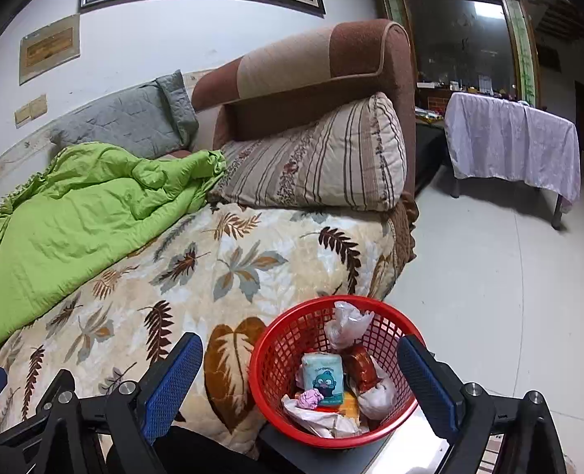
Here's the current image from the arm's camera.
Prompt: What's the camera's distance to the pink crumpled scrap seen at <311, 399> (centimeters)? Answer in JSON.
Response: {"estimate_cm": 27.3}

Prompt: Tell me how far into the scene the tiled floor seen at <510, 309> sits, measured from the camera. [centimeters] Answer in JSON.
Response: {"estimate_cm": 66.9}

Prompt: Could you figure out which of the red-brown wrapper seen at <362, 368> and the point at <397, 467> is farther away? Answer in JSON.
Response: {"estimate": "point at <397, 467>"}

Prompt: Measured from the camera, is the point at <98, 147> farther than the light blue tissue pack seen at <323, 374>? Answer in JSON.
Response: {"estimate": true}

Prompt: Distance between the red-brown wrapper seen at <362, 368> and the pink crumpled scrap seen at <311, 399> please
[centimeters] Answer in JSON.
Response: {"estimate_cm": 8.2}

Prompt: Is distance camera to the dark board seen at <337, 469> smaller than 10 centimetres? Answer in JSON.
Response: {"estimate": false}

